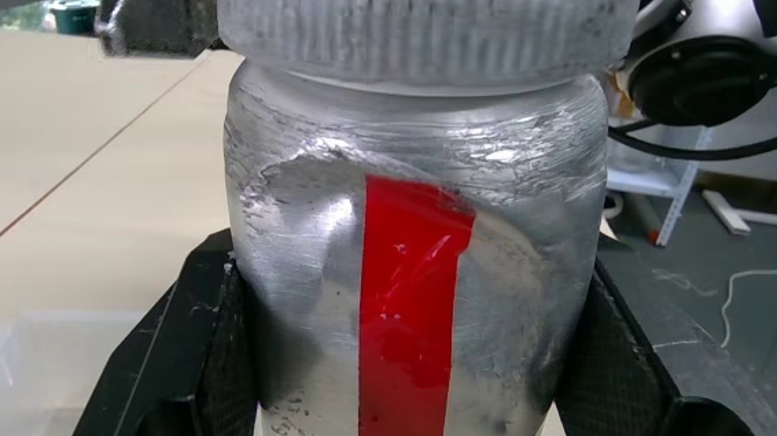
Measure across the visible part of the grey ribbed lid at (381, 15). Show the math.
Real size ≈ 4.6 cm
Opposite edges: (218, 15), (634, 15)
Apparent size = 634 - 218 = 416 px
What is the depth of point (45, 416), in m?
0.194
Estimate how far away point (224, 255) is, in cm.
7.7
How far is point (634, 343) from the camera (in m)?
0.062
